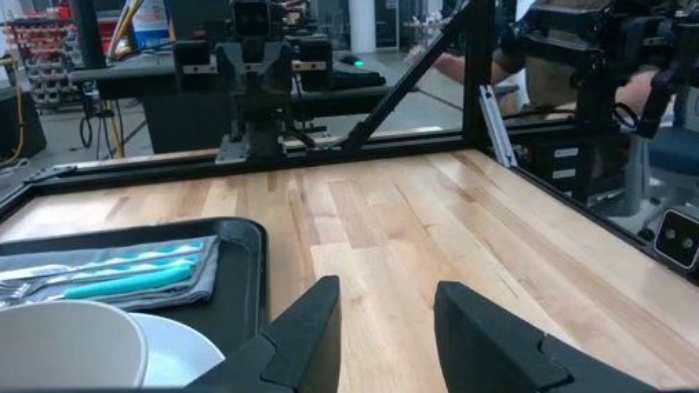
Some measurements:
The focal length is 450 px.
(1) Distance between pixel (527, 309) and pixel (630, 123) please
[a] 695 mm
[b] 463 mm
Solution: a
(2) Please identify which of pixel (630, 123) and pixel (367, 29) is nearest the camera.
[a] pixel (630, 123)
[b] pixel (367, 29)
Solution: a
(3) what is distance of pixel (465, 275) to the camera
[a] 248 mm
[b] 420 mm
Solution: b
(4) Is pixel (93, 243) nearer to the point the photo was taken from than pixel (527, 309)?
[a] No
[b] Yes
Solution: a
